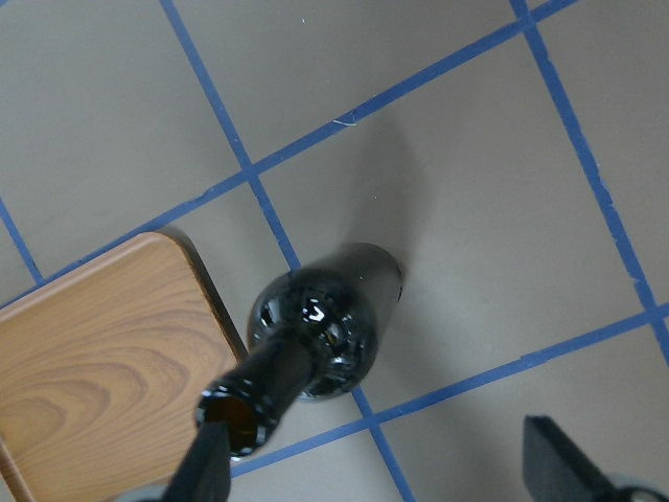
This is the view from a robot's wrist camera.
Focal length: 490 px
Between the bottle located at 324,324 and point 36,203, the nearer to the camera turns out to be the bottle located at 324,324.
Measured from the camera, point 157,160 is 430 mm away.
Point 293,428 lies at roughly 445 mm from the camera.
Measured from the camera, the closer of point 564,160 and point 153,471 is point 564,160.
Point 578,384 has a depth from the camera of 390 mm.
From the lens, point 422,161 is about 387 mm away.
